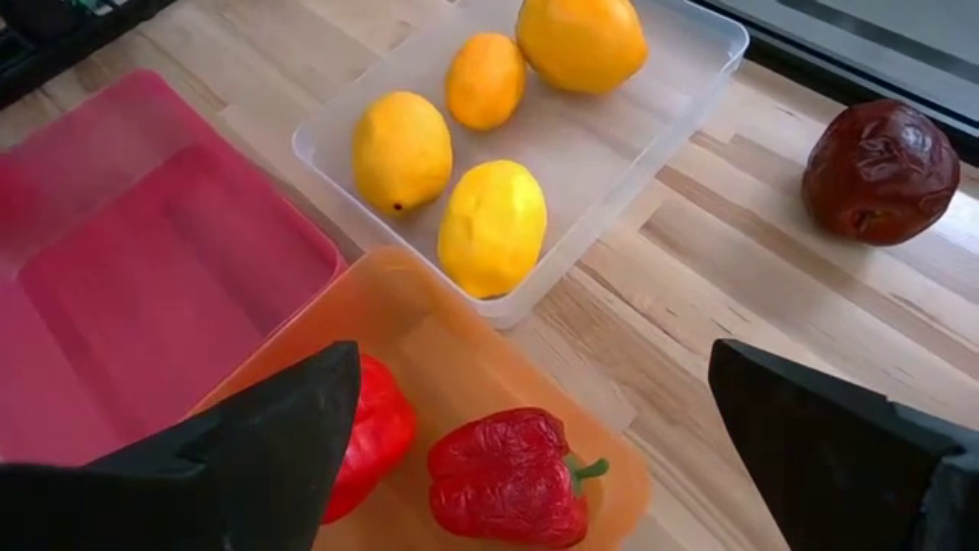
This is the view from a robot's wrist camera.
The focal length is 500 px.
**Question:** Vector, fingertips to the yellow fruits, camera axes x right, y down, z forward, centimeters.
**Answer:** [-1.3, -4.7, 16.9]

